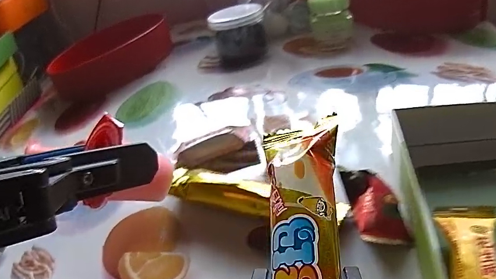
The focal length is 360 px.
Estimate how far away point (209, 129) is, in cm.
32.5
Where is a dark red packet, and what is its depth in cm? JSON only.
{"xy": [375, 211], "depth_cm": 19.9}
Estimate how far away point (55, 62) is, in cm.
47.7
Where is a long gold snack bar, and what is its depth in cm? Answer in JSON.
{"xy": [303, 272], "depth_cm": 10.7}
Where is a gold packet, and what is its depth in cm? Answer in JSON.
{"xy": [216, 190], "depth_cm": 22.7}
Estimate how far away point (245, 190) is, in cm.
22.0
